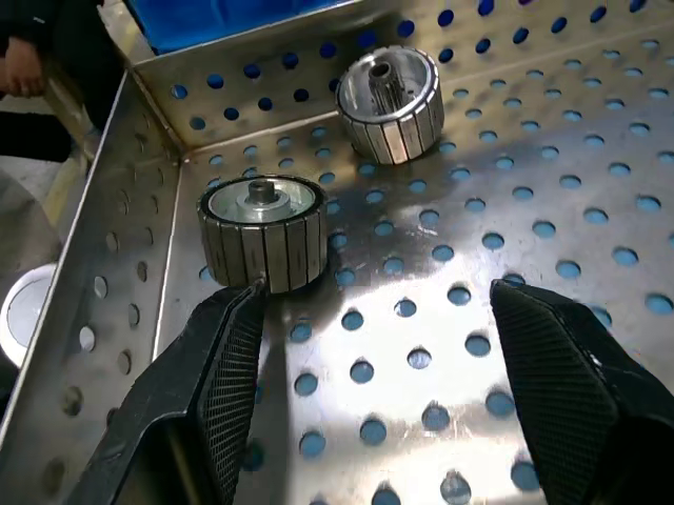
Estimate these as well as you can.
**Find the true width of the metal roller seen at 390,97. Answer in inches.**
Looks like 1.3 inches.

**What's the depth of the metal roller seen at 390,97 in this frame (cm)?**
The camera is 13.8 centimetres from the metal roller seen at 390,97.

